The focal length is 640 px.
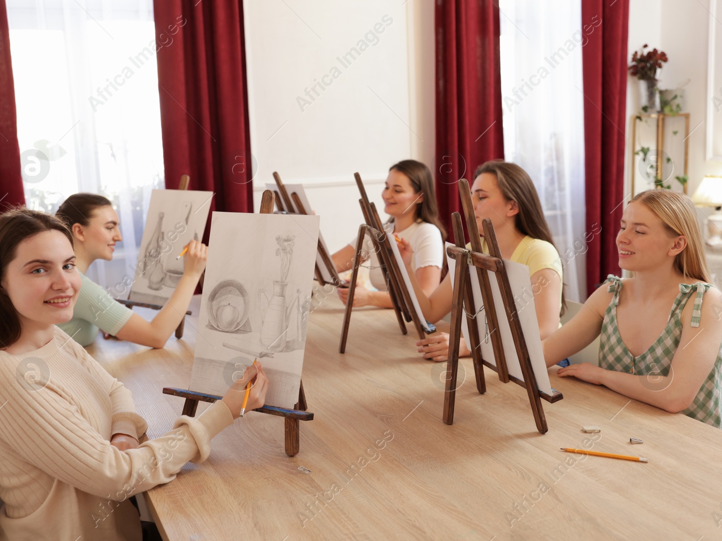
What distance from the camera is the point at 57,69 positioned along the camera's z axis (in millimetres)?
3365

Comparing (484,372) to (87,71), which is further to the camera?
(87,71)

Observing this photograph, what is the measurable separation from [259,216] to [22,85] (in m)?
2.50

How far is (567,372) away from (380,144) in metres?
2.76

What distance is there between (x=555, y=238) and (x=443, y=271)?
1121 mm

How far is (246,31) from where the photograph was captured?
3751 millimetres

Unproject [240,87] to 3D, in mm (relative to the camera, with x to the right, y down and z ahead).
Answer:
(-710, -1072, 3717)

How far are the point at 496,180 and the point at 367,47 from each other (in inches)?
86.5

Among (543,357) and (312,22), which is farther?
(312,22)

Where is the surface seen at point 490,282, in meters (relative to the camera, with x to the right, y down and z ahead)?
(0.32, 0.03, 1.57)

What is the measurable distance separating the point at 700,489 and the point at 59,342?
4.56ft

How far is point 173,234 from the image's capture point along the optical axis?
95.0 inches

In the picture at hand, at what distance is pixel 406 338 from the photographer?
2.29m

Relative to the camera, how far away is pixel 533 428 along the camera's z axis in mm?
1517

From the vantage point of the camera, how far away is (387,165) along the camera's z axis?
4358 mm

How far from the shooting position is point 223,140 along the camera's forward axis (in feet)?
12.2

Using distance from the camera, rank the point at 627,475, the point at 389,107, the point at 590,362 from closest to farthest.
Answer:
the point at 627,475 < the point at 590,362 < the point at 389,107

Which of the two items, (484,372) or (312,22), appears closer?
(484,372)

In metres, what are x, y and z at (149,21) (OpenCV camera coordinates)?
(-1.18, -1.39, 3.52)

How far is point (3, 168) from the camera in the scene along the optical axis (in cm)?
325

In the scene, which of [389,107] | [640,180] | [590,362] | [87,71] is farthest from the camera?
[640,180]

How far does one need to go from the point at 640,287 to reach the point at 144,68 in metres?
2.89

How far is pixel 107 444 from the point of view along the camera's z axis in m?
1.25
